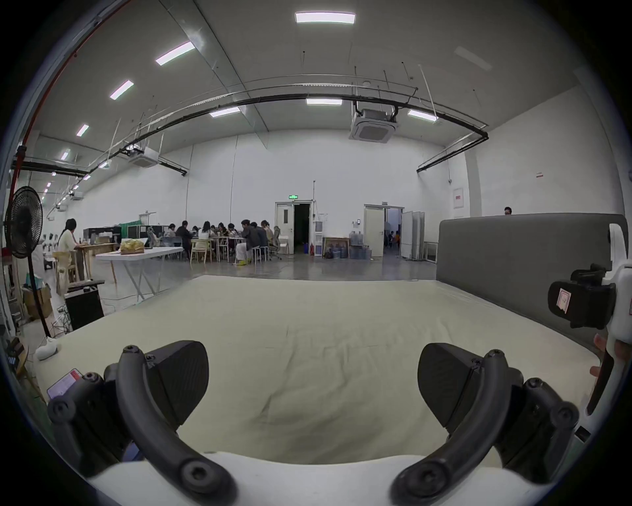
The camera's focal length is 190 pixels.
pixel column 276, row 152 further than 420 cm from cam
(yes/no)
Yes
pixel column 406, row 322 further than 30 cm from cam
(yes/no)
Yes
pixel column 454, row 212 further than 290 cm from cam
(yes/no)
Yes
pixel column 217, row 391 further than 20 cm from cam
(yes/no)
Yes
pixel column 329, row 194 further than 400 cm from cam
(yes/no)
Yes
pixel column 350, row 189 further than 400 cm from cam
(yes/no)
Yes
